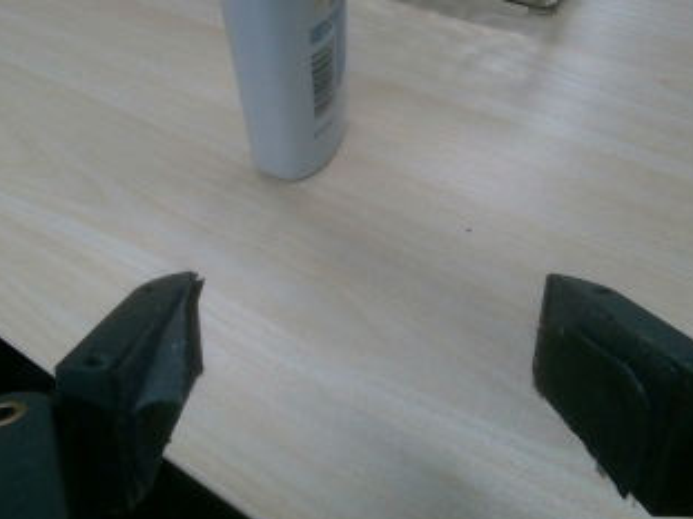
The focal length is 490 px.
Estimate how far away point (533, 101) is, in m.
0.23
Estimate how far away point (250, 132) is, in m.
0.19
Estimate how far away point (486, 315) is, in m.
0.16
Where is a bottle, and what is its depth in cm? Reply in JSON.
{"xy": [286, 32], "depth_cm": 15.0}
